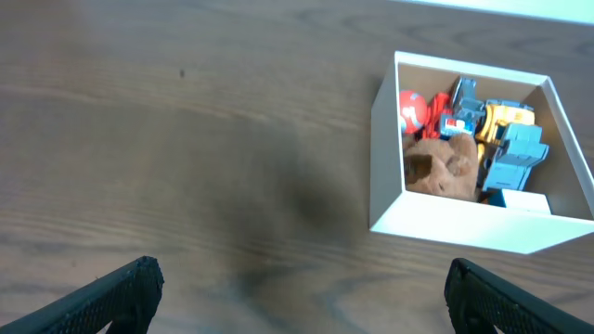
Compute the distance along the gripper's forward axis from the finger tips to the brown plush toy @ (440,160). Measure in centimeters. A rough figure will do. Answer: 18
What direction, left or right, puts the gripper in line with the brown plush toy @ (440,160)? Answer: right
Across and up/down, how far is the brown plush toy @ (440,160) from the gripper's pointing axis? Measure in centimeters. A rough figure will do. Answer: right: 13 / down: 5
